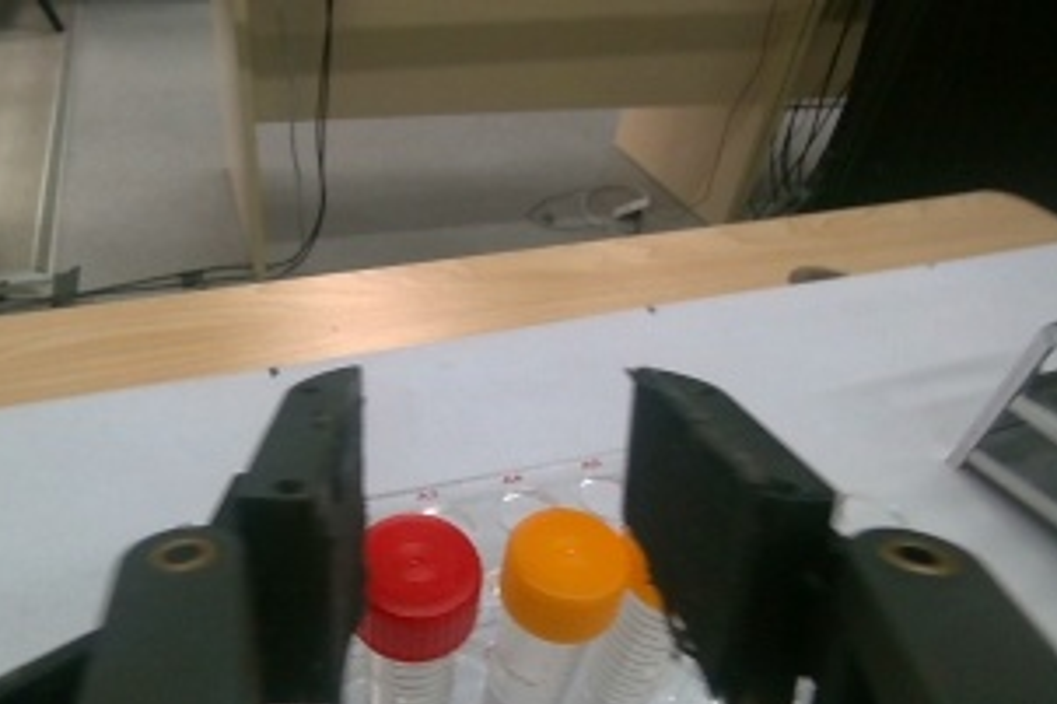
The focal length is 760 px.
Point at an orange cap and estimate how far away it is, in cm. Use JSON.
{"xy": [565, 562], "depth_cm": 12.5}
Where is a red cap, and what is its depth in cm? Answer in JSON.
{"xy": [421, 558], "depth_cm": 11.5}
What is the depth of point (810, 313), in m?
0.407
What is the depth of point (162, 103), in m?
2.341
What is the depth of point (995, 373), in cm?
37.9
